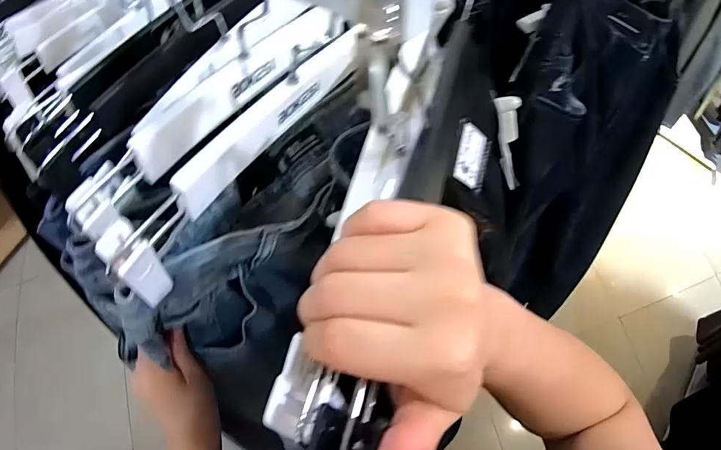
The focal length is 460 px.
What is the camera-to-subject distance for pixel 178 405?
12.70 inches

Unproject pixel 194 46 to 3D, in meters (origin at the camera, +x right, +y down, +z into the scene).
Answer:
(-0.125, -0.133, 0.306)

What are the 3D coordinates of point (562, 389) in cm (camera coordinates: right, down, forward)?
(12.5, 10.3, 25.1)

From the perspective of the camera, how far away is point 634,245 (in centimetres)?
154.4

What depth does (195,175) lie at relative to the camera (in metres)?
0.239

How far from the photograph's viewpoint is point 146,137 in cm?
25.7

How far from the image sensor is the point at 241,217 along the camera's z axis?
33.8cm

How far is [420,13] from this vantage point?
167mm

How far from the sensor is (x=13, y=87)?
34.0 centimetres

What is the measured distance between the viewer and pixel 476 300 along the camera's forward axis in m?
0.158

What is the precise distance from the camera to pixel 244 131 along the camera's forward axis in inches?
9.97

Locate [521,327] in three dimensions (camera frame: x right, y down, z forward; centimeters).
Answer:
(8.7, 5.6, 23.3)
